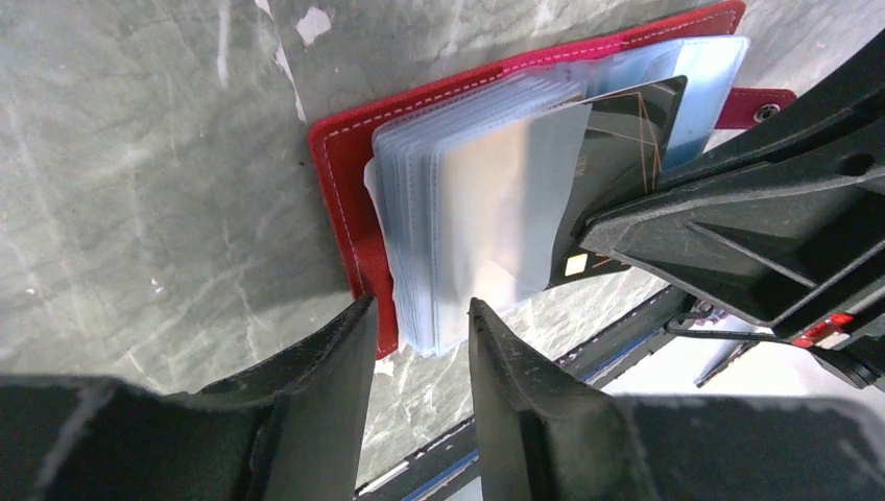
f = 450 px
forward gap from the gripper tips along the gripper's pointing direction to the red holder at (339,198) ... 0.9 cm
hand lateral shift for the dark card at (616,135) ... right 6.0 cm
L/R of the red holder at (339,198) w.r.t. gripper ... left
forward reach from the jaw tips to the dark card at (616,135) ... 3.6 cm
